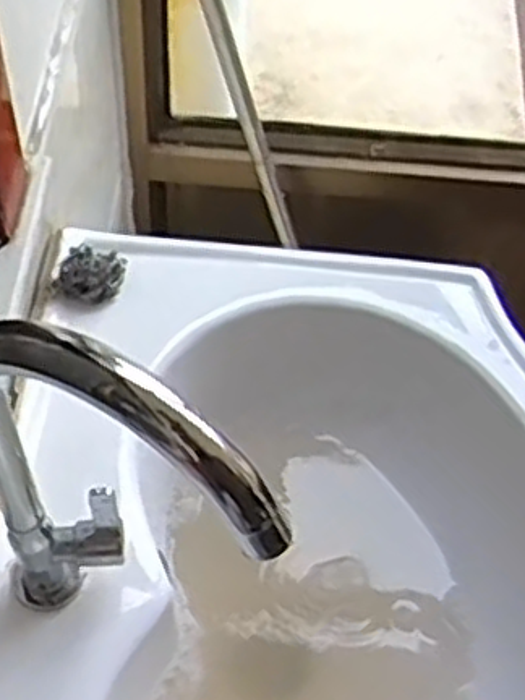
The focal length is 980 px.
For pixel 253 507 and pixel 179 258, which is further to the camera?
pixel 179 258

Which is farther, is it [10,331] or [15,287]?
[15,287]

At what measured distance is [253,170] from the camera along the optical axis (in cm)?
113.1

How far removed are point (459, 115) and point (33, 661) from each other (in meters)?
1.96

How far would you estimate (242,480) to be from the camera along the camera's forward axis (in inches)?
15.07

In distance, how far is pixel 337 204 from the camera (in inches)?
49.67

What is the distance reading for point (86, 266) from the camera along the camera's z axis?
0.76 metres

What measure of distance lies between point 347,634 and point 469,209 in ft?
2.15

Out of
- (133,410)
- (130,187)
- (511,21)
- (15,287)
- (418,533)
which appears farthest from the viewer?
(511,21)

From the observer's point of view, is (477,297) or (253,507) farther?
(477,297)

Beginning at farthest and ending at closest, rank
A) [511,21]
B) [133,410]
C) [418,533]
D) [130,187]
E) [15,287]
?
[511,21] → [130,187] → [418,533] → [15,287] → [133,410]

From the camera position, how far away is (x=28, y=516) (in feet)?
1.81

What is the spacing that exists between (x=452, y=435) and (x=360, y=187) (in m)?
0.52

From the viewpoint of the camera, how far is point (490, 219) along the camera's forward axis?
1.26m

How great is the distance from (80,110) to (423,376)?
480 mm

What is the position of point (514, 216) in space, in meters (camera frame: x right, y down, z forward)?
(0.305, -0.160, 1.250)

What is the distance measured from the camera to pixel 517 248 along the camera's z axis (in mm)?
1304

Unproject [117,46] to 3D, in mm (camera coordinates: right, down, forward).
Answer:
(-153, -313, 1046)

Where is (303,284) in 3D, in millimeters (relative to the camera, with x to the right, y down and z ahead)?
(32, -52, 808)

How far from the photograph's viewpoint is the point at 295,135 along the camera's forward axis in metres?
1.18

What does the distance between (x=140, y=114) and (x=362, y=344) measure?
1.577ft

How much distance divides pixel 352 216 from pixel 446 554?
60.5 centimetres

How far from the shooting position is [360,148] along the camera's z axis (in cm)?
116.6
